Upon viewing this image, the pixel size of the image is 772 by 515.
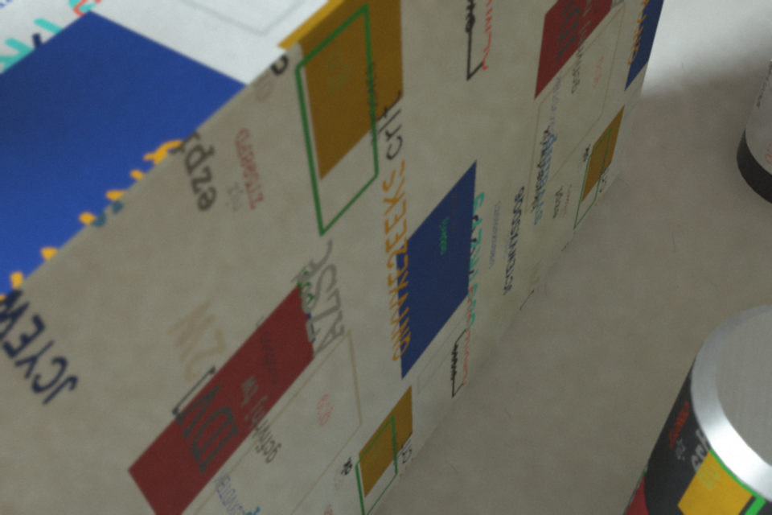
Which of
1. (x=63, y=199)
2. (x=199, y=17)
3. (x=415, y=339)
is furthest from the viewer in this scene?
(x=415, y=339)

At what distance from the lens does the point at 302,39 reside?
0.146 meters

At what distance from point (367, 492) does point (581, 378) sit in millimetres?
102

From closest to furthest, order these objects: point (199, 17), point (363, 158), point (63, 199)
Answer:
point (63, 199) < point (199, 17) < point (363, 158)

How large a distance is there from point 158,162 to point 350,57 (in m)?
0.047

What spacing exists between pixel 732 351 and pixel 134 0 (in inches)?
5.65

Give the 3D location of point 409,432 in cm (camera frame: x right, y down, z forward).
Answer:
(0.8, 6.1, 30.5)

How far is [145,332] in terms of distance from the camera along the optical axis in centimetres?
14.4

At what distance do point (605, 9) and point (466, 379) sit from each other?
14.5cm

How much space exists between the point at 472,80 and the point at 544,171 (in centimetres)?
9.5

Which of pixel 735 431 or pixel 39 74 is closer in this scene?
pixel 39 74

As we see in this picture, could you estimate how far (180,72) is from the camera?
14.1 cm

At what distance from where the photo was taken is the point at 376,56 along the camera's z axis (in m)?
0.168

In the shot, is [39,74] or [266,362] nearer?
[39,74]

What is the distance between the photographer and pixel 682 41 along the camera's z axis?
1.527 feet

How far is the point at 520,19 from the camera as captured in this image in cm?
22.1

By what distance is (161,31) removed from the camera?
0.148 m

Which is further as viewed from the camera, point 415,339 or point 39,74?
point 415,339

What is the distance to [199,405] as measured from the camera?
6.71 inches

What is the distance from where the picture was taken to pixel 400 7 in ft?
0.549

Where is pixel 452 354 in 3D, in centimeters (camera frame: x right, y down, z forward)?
(2.3, 3.4, 30.6)

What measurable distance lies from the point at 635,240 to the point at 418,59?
22.8 cm

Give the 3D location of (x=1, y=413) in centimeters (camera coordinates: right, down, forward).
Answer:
(-5.4, 2.2, 12.3)
